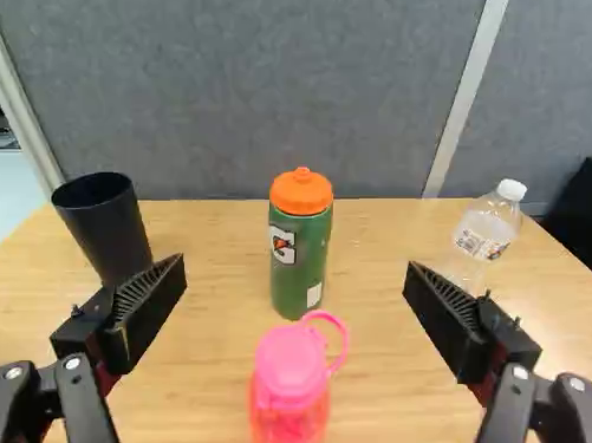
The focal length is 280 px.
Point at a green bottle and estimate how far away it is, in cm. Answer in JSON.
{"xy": [300, 213], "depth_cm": 29.1}
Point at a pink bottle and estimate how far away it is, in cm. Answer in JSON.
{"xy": [290, 403], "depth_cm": 17.4}
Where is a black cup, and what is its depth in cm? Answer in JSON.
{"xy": [98, 208], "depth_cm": 32.7}
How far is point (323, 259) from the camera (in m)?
0.343
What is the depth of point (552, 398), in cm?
9.8
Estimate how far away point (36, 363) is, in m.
0.335
